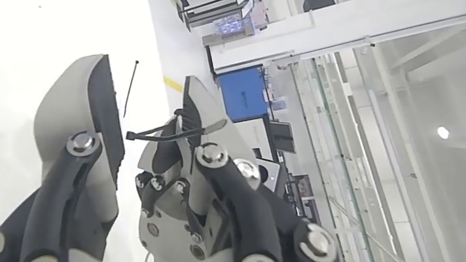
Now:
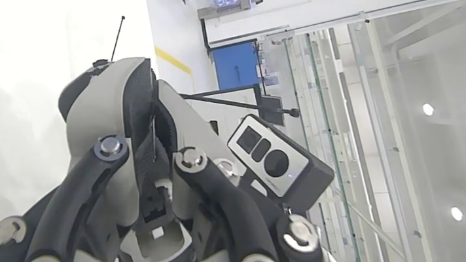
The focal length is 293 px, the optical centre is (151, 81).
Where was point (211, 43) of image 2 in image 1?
[217, 69]
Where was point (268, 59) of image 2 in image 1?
[274, 84]
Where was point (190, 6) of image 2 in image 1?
[195, 34]
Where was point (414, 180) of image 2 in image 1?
[435, 207]
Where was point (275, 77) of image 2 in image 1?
[282, 102]
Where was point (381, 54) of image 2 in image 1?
[390, 77]
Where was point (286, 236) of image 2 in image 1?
on the gripper
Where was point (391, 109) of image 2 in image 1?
[404, 133]
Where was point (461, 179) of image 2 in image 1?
out of view
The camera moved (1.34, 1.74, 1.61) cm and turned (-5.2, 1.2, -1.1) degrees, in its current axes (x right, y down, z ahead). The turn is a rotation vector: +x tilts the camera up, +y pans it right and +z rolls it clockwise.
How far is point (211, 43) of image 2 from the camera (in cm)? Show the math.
Same point in image 1: (217, 69)
Lens distortion: small
With the camera's turn undone = (217, 69) rotated by (5.2, -1.2, 1.1) degrees = (212, 44)
Parallax in x = 212 - 211 = 1 px, too small to triangulate
Depth ≈ 418.8 cm
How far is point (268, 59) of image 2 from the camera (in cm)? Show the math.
Same point in image 1: (274, 84)
Lens distortion: small
With the camera's turn undone = (274, 84) rotated by (5.2, -1.2, 1.1) degrees = (267, 60)
Parallax in x = 267 - 268 = -1 px, too small to triangulate
Depth ≈ 446.8 cm
